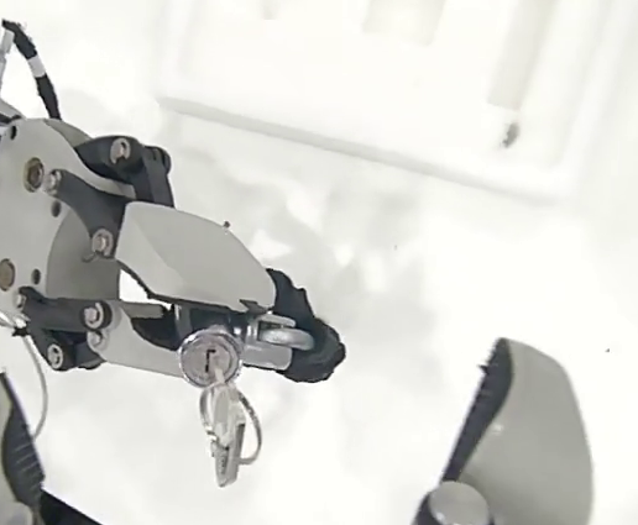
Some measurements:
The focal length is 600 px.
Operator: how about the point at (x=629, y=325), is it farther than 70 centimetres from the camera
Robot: no
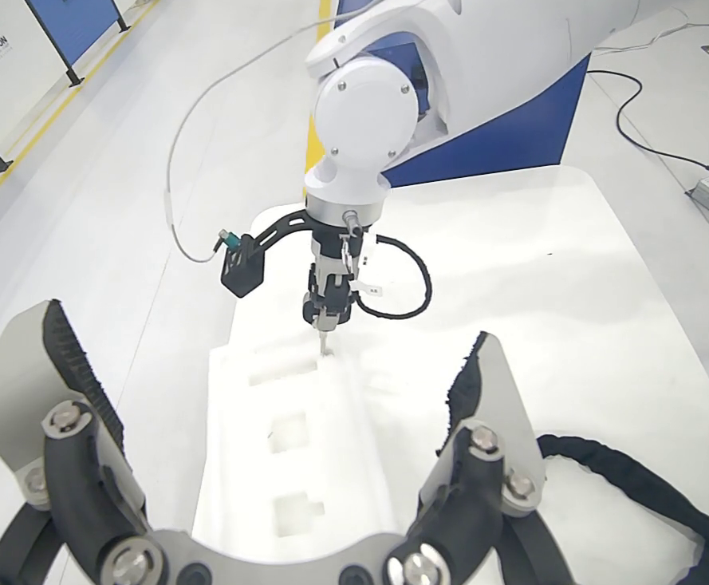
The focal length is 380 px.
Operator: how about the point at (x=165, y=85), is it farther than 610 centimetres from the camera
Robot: no
